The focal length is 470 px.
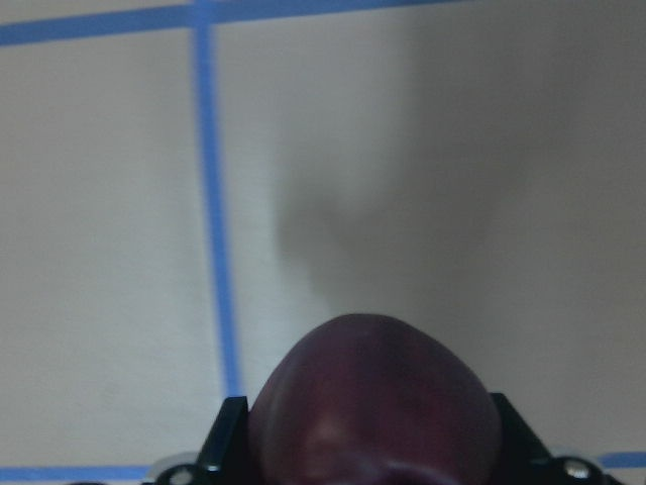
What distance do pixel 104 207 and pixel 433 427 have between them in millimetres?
186

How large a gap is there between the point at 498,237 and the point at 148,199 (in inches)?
6.66

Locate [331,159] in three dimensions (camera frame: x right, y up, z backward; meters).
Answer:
(0.003, 0.040, -0.220)

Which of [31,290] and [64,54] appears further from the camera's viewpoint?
[31,290]

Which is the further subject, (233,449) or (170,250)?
(170,250)

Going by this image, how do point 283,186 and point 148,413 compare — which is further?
point 148,413

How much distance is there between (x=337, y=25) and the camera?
20.6cm

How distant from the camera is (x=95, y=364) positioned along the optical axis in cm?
25.1

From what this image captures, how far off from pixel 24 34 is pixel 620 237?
0.954 ft

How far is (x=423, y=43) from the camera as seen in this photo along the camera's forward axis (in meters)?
0.205

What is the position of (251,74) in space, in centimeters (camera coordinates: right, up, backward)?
(-3.4, 7.8, -21.4)

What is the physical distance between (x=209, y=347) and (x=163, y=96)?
4.97 inches

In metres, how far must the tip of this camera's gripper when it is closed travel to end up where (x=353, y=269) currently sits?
0.083

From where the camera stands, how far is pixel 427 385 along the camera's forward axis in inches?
5.37

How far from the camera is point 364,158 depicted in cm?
21.9

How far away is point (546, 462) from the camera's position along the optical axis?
0.111m

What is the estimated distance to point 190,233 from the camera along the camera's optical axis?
232 millimetres

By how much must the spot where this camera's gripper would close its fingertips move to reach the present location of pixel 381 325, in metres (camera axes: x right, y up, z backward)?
(0.007, 0.029, -0.003)

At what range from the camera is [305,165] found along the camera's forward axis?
221mm

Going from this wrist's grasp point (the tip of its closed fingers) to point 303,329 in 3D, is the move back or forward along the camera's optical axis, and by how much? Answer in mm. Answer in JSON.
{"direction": "forward", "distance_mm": 79}

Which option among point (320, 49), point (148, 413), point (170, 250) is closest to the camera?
point (320, 49)

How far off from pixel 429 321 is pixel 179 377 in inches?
5.30

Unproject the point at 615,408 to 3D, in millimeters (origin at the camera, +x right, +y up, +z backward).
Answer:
(147, -84, -237)

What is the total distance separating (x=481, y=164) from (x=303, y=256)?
94mm

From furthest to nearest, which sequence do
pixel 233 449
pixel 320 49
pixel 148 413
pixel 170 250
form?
pixel 148 413
pixel 170 250
pixel 320 49
pixel 233 449

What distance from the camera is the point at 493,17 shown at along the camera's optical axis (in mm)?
201

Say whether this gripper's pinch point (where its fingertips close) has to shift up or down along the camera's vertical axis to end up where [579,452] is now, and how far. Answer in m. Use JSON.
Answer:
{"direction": "down", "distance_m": 0.050}
